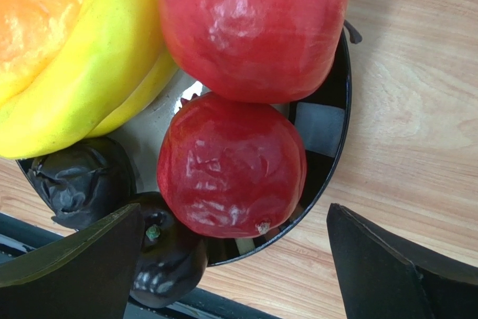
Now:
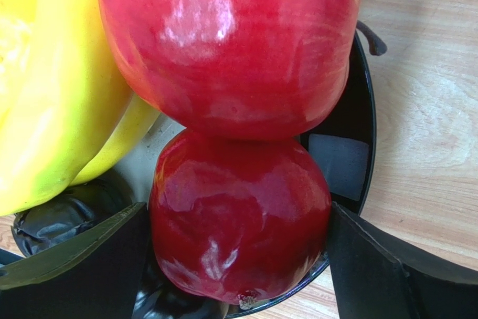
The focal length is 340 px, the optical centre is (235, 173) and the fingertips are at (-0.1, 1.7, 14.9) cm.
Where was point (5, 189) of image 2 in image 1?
[41, 126]
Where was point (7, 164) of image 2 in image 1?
[48, 103]
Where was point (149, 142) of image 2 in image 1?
[156, 106]
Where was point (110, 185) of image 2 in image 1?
[117, 143]
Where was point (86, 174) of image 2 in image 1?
[103, 126]
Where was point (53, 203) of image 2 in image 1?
[72, 150]
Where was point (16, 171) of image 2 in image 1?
[55, 109]
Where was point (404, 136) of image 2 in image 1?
[371, 111]
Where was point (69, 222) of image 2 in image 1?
[85, 167]
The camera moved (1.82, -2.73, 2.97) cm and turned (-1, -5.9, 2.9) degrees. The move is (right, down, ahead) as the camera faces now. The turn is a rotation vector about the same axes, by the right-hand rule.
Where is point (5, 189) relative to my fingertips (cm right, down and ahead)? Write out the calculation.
Match in image 1: (41, 126)
Lens distortion: small
Corrected for the turn = (41, 126) rotated by (1, 5.9, -2.9) degrees = (82, 131)
Parallax in x = 82 - 5 = 77 px
Pixels from centre = 82 - 235 = -153 px
Depth = (focal length * move right - pixels from centre * move ahead) / parallax = (340 * 1.82 - (-153) * 2.97) / 77 = (618.8 - (-454.41)) / 77 = 1073.21 / 77 = 13.9 cm
Right of the camera = (x - centre x) * depth / focal length = (5 - 235) * 13.9 / 340 = -9.4 cm
Down from the camera = (y - centre y) * depth / focal length = (189 - 173) * 13.9 / 340 = 0.7 cm
Offset = (right, down, depth) - fingertips = (-9.4, 0.7, 13.9) - (-0.1, 1.7, 14.9) = (-9.3, -1.0, -1.0) cm
If I closed now, would that point be between the fingertips? no
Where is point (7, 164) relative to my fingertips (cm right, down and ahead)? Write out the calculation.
Match in image 1: (48, 103)
Lens distortion: small
Corrected for the turn = (48, 103) rotated by (1, 5.9, -2.9) degrees = (88, 109)
Parallax in x = 88 - 7 = 81 px
Pixels from centre = 88 - 235 = -147 px
Depth = (focal length * move right - pixels from centre * move ahead) / parallax = (340 * 1.82 - (-147) * 2.97) / 81 = (618.8 - (-436.59)) / 81 = 1055.39 / 81 = 13.0 cm
Right of the camera = (x - centre x) * depth / focal length = (7 - 235) * 13.0 / 340 = -8.7 cm
Down from the camera = (y - centre y) * depth / focal length = (164 - 173) * 13.0 / 340 = -0.3 cm
Offset = (right, down, depth) - fingertips = (-8.7, -0.3, 13.0) - (-0.1, 1.7, 14.9) = (-8.6, -2.0, -1.9) cm
If I closed now, would that point be between the fingertips? no
